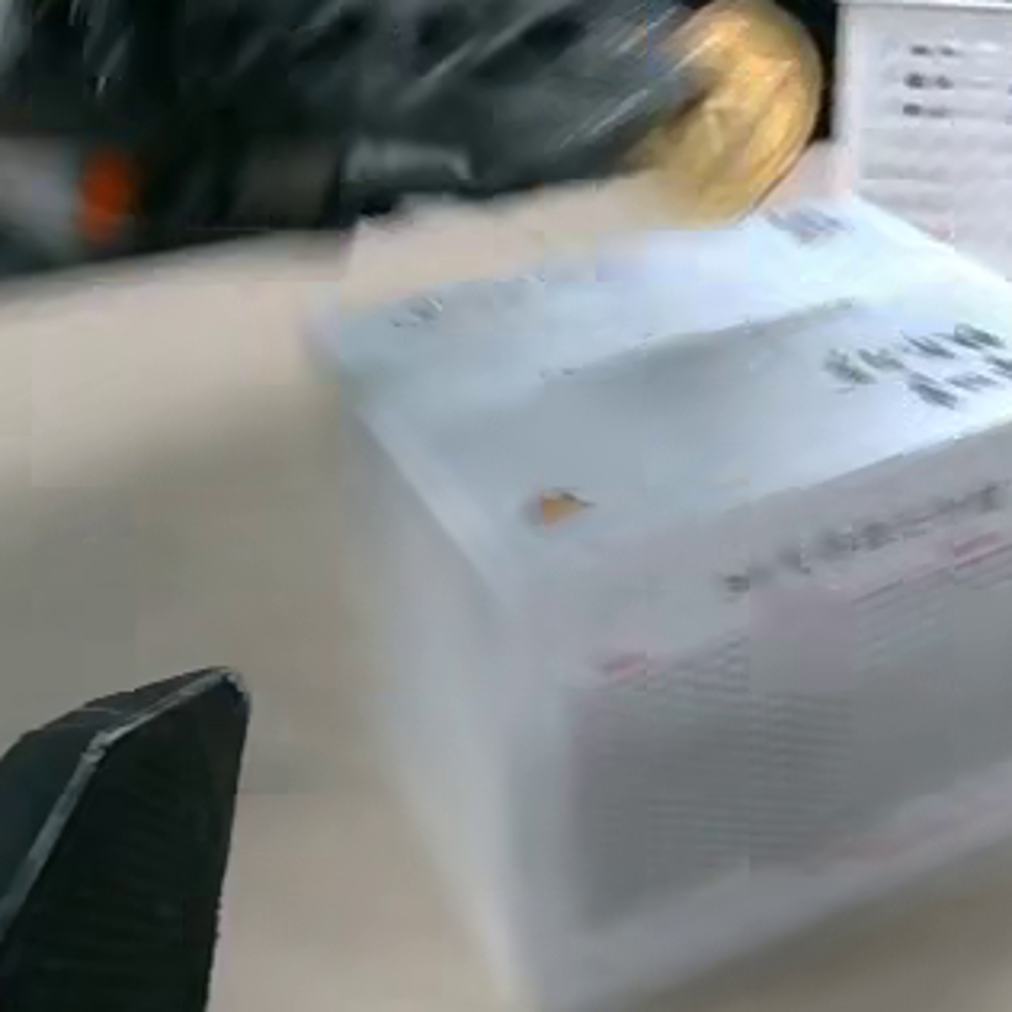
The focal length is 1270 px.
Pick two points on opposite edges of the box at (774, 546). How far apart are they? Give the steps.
Actual size ≈ 18.0 cm
Edge pixels: (696, 234), (862, 898)
Size in pixels = √((862 - 696)² + (898 - 234)²) = 684 px
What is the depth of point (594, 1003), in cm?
30.5
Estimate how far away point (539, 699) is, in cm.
24.6
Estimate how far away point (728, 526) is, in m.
0.24
